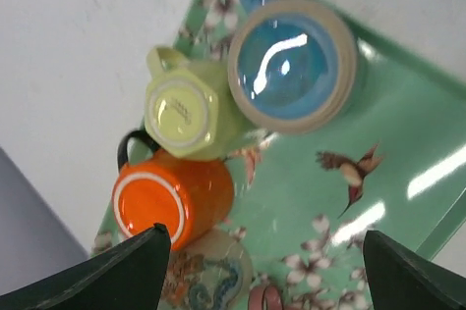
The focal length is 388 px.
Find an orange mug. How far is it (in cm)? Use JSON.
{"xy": [162, 203], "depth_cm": 32.1}
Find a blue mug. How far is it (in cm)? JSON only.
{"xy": [294, 62], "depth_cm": 22.9}
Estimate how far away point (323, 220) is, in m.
0.38
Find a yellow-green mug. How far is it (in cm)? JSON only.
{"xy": [186, 115], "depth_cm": 26.5}
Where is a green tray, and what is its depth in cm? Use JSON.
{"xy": [427, 149], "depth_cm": 33.2}
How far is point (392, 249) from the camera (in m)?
0.12
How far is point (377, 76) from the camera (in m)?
0.33
